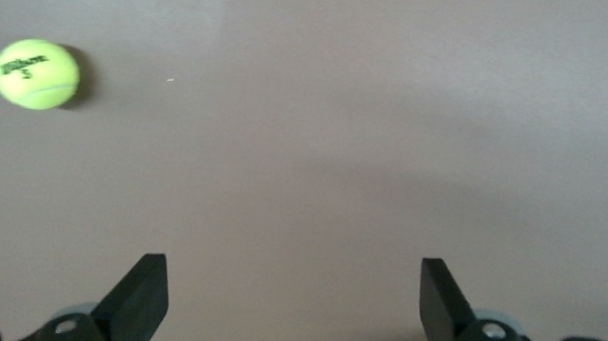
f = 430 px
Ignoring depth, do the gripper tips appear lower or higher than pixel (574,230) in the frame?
lower
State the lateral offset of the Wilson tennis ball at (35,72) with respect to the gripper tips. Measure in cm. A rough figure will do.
left 26 centimetres
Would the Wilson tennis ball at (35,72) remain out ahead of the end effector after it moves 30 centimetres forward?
no
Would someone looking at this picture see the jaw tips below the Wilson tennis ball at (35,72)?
yes
